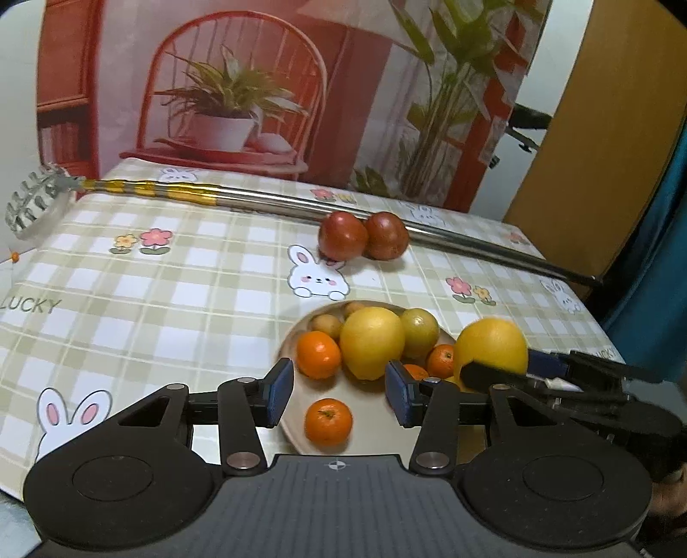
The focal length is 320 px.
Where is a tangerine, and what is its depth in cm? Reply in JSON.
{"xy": [327, 417], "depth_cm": 20.9}
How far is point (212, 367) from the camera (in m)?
0.245
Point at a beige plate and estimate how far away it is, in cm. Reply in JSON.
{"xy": [375, 435], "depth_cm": 23.4}
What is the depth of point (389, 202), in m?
0.588
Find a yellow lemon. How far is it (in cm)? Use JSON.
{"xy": [370, 338], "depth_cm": 24.2}
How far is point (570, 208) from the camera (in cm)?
58.2
